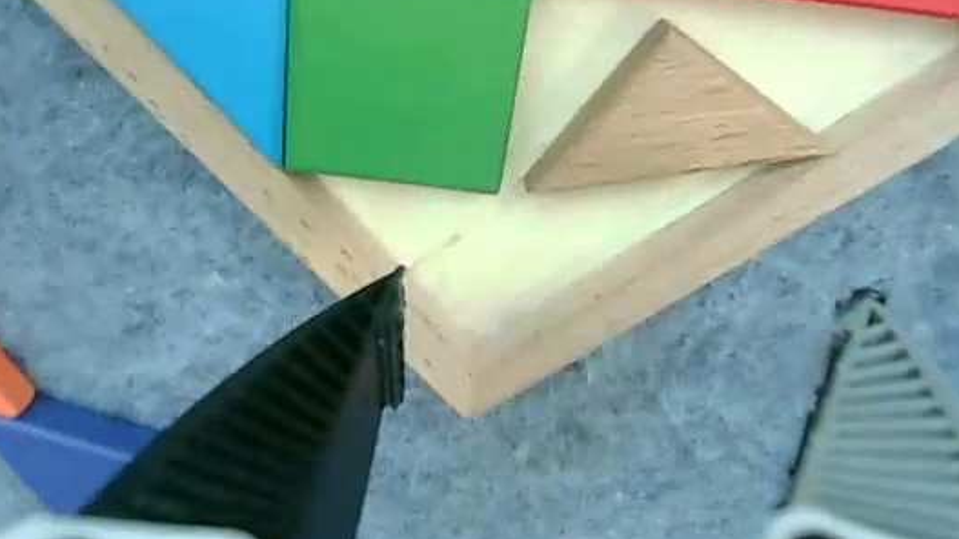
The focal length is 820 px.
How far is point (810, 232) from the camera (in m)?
0.144
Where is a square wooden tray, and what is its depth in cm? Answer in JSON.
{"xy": [699, 261], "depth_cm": 13.8}
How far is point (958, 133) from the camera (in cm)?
12.5
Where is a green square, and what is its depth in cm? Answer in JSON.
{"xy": [406, 73], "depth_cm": 12.5}
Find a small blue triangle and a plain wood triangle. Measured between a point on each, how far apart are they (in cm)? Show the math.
Small blue triangle: pixel (199, 24), depth ≈ 12.3 cm
Plain wood triangle: pixel (677, 111), depth ≈ 12.7 cm
Gap across the image ≈ 7.4 cm
Depth gap = 12.7 − 12.3 = 0.4 cm
Straight-line distance = √(gap across the image² + depth gap²) = √(7.4² + 0.4²) = 7.4 cm
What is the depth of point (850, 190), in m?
0.130
